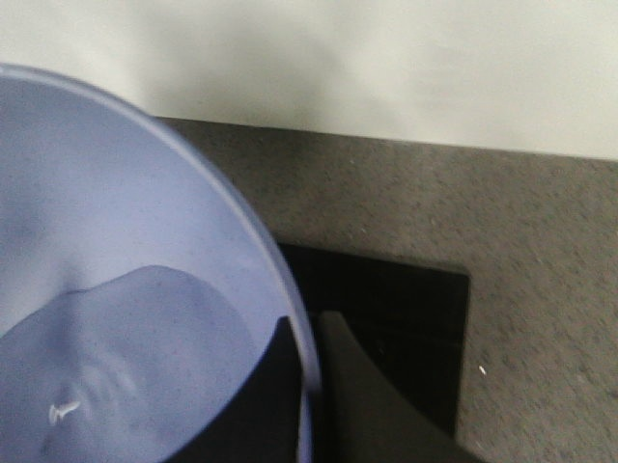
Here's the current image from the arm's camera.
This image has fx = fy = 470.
* **the spot at (466, 258) distance from viewpoint:** 34.5 cm
* **the spot at (26, 43) distance from viewpoint:** 36.3 cm
* **the spot at (512, 68) distance from viewpoint:** 30.3 cm
* **the spot at (478, 16) distance from viewpoint:** 27.4 cm
* **the spot at (264, 133) distance from viewpoint:** 42.4 cm
* **the spot at (44, 256) distance from viewpoint:** 15.9 cm
* **depth to the spot at (182, 281):** 15.7 cm
